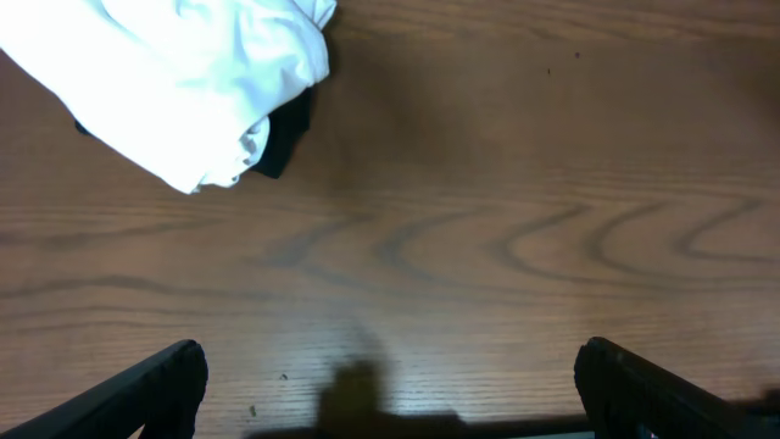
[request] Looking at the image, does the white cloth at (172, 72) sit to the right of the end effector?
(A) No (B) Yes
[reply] (A) No
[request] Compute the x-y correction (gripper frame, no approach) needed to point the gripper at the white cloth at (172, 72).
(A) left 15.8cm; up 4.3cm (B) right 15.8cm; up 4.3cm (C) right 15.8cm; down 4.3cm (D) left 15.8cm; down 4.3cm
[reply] (A) left 15.8cm; up 4.3cm
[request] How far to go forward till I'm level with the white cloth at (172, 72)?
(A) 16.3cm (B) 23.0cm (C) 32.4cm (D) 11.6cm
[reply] (B) 23.0cm
